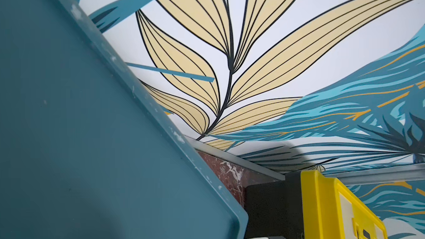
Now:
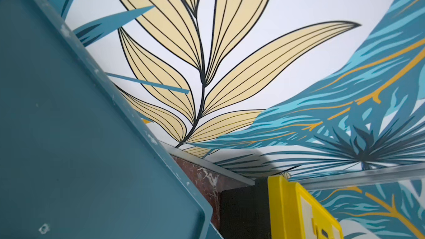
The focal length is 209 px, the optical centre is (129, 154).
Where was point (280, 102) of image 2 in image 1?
[321, 88]
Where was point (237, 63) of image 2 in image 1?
[272, 45]
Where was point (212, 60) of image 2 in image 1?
[242, 42]
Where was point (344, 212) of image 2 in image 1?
[388, 209]
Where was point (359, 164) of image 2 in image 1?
[410, 156]
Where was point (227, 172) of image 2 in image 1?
[253, 165]
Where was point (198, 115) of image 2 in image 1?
[223, 106]
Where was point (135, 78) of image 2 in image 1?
[154, 67]
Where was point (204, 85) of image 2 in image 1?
[231, 71]
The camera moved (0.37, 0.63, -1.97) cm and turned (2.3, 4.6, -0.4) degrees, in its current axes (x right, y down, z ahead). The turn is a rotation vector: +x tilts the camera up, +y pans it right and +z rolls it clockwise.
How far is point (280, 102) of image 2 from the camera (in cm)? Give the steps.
Match in image 1: (321, 88)
Lens distortion: small
Corrected for the turn = (321, 88) rotated by (-2.3, -4.6, 0.4) degrees = (291, 102)
Shift in x = 291 - 280 = 11 px
Pixels from centre = 291 - 129 = 162 px
Depth = (focal length * move right - pixels from centre * move ahead) / shift = (209 * 0.37 - 162 * (-1.97)) / 11 = (77.33 - (-319.14)) / 11 = 396.47 / 11 = 36.0 cm
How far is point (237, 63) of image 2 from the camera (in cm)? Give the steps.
Match in image 1: (272, 45)
Lens distortion: small, but non-square pixels can throw off triangulation
Depth by eye ~ 29.6 cm
